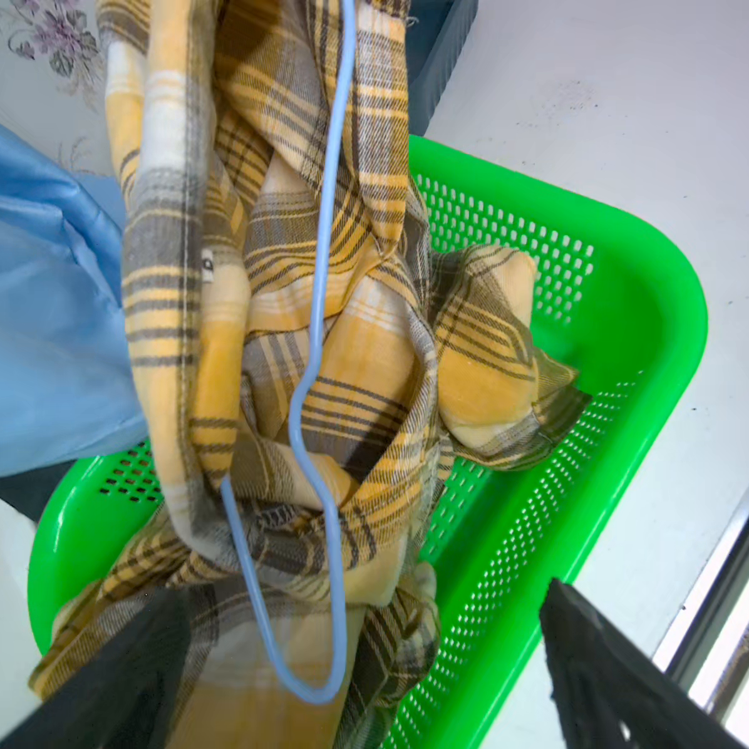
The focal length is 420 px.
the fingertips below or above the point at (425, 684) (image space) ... Above.
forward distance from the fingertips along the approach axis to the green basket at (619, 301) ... 176mm.
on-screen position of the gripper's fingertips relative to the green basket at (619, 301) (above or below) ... Below.
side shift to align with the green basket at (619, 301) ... Right 148mm.
